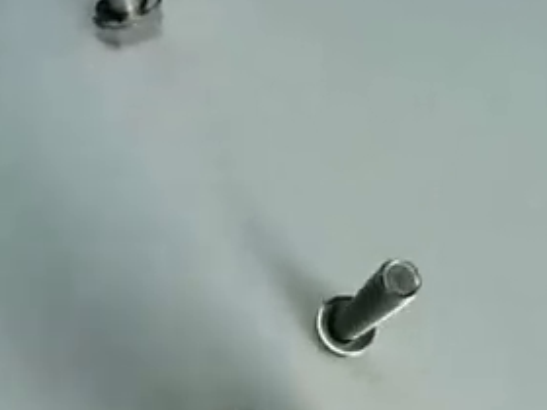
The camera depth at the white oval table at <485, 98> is 18.8 cm.
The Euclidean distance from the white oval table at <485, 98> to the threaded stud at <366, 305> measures 15.0 cm.
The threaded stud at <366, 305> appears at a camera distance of 9.6 cm.
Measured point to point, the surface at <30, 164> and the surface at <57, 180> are 1.9 cm apart.
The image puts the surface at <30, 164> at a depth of 15.9 cm.
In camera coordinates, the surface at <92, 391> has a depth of 11.9 cm.
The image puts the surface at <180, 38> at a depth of 19.4 cm.
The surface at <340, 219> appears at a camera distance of 15.2 cm.
